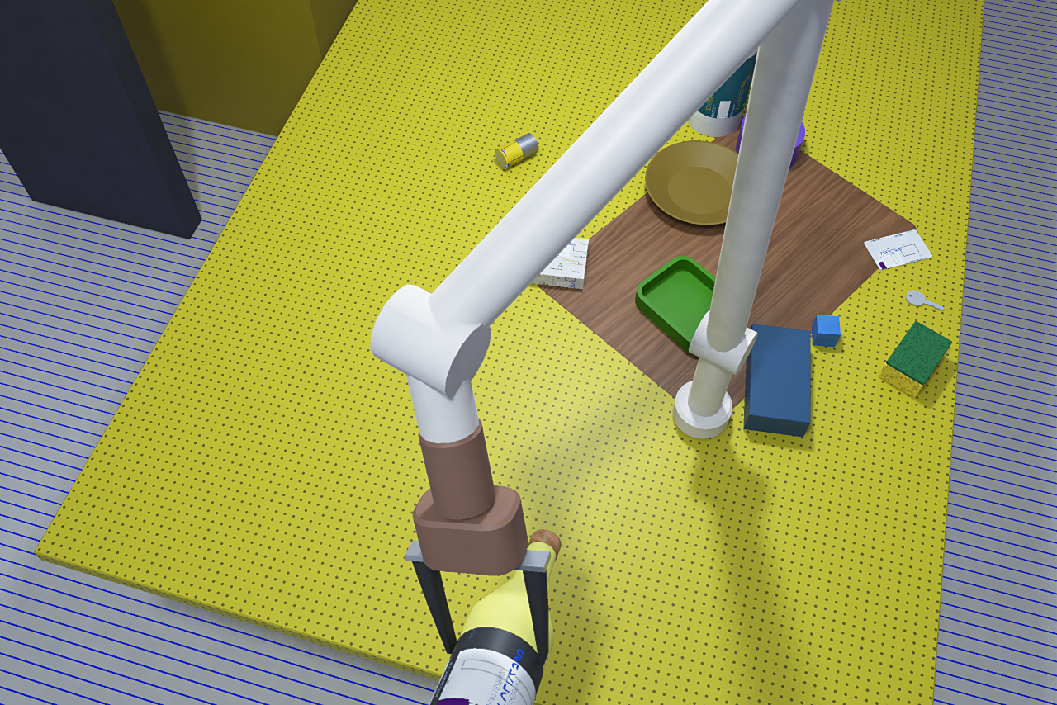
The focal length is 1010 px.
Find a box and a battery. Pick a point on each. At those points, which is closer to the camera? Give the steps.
Box: at (778, 381), depth ≈ 131.3 cm
Battery: at (517, 150), depth ≈ 154.5 cm
Compare the depths: 131.3 < 154.5
Closer: box
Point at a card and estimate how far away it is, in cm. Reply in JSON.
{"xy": [898, 249], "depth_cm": 148.2}
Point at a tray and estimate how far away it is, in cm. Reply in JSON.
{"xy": [677, 298], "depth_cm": 142.9}
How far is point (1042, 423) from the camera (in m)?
2.100
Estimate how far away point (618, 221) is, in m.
1.508
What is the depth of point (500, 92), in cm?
165.5
